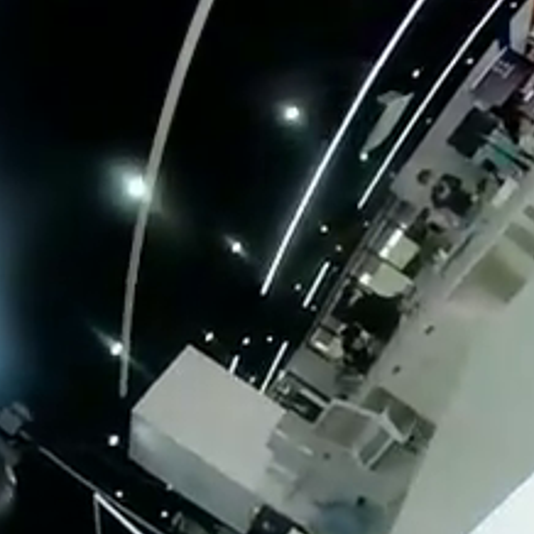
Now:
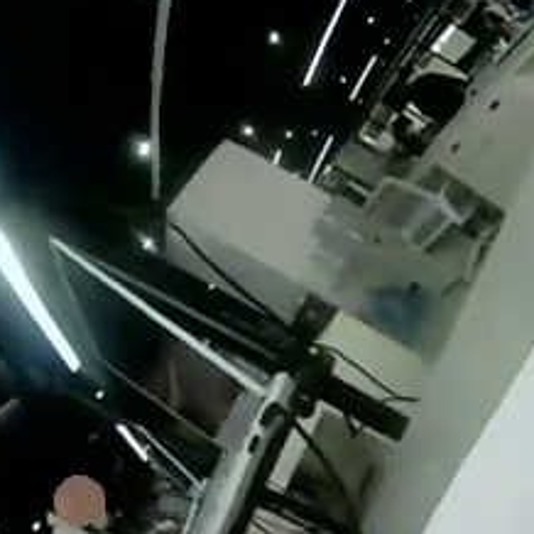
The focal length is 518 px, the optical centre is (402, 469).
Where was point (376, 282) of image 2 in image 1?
[325, 496]
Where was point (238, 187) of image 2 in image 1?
[198, 396]
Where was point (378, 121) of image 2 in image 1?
[329, 328]
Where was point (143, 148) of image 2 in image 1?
[115, 349]
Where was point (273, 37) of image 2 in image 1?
[235, 247]
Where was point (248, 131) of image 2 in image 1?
[209, 337]
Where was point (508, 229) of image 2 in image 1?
[414, 490]
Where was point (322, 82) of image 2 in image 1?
[278, 290]
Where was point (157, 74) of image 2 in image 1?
[133, 277]
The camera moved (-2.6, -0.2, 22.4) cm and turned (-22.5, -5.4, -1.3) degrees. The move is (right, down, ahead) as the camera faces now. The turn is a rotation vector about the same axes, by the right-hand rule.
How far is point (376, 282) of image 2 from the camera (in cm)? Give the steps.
In image 1: (325, 496)
Lens distortion: too large to triangulate
Depth ≈ 382.8 cm
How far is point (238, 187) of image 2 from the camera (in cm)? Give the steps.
In image 1: (198, 396)
Lens distortion: too large to triangulate
Depth ≈ 392.8 cm
